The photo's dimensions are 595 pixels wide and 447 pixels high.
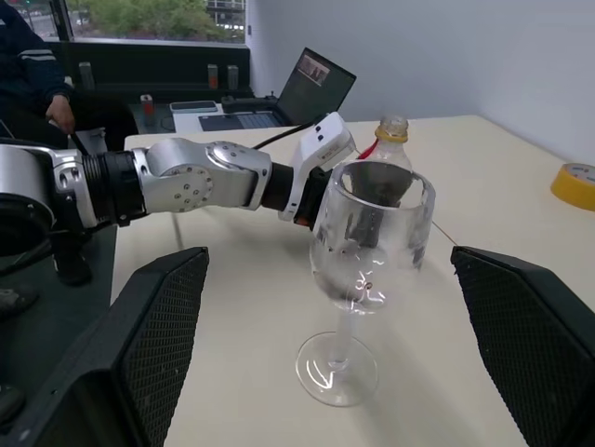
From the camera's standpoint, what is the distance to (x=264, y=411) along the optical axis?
0.893 ft

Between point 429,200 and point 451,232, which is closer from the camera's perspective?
point 429,200

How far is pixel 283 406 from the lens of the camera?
10.86 inches

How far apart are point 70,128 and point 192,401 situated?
111.4cm

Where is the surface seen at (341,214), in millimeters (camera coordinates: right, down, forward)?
(28, -6, 200)

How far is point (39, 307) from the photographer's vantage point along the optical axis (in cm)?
106.8

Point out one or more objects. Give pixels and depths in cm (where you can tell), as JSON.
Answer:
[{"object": "person", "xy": [37, 75], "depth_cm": 109.6}, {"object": "wine glass", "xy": [367, 234]}]

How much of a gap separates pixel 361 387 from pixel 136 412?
265mm

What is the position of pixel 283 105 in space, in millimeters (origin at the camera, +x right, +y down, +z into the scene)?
(-24, -361, 1103)

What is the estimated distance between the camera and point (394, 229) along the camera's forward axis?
7.67 inches

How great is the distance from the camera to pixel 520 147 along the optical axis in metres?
0.75

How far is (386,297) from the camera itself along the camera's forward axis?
217 mm

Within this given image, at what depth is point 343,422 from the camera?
0.27 m

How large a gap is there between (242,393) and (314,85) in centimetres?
90.7

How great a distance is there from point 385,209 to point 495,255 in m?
0.10

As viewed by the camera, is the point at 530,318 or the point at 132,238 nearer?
the point at 530,318

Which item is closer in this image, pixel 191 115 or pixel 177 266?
pixel 177 266

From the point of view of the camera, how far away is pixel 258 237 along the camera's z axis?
0.43 metres
